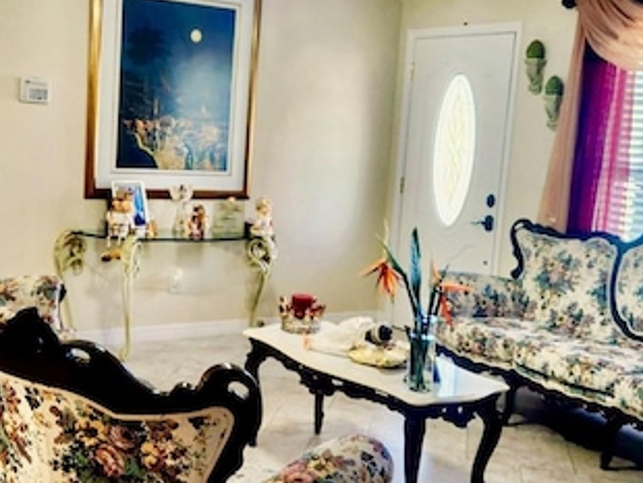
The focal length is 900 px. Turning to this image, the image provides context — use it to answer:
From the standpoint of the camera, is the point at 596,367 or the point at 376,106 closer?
the point at 596,367

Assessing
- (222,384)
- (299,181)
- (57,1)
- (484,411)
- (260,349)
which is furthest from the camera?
(299,181)

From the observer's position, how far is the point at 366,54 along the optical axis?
6.26 m

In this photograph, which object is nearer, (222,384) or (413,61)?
(222,384)

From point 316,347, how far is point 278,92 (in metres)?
2.67

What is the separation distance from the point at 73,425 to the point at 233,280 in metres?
4.23

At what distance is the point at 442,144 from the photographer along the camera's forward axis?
19.9ft

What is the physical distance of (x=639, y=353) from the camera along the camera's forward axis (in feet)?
14.0

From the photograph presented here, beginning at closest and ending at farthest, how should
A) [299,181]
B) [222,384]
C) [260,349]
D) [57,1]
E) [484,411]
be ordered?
[222,384]
[484,411]
[260,349]
[57,1]
[299,181]

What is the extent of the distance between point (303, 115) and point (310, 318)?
2.46 metres

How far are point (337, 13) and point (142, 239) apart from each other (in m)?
2.09

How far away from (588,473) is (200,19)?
3426mm

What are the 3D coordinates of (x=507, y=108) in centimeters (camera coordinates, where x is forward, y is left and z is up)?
(561, -114, 82)

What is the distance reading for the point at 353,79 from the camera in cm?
624

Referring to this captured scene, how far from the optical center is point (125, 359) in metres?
5.13

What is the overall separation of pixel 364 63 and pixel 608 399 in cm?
318

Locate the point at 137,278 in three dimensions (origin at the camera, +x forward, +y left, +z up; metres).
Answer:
(5.54, 1.13, -0.23)

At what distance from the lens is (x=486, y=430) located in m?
3.37

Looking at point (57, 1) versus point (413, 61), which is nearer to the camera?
point (57, 1)

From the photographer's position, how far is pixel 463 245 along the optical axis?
5.91 meters

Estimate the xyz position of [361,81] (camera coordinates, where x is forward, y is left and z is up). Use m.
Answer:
(6.28, -0.28, 1.11)

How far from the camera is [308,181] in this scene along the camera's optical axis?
6.18m

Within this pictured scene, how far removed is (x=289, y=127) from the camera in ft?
19.8
